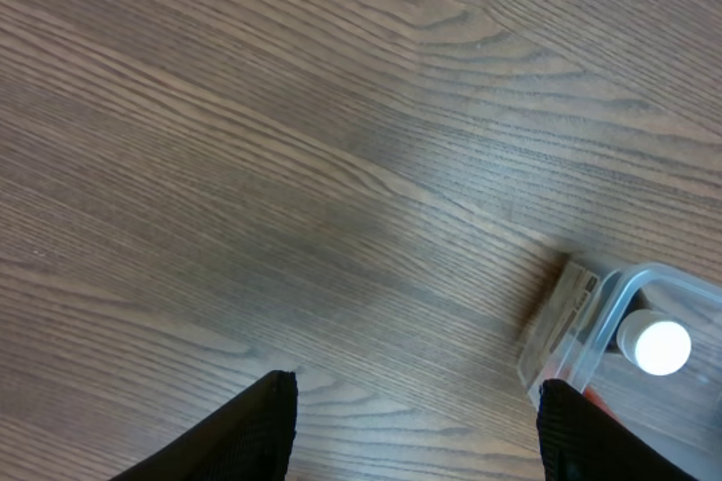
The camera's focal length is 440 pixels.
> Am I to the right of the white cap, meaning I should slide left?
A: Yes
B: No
B
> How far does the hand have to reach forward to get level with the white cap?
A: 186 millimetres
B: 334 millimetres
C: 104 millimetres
C
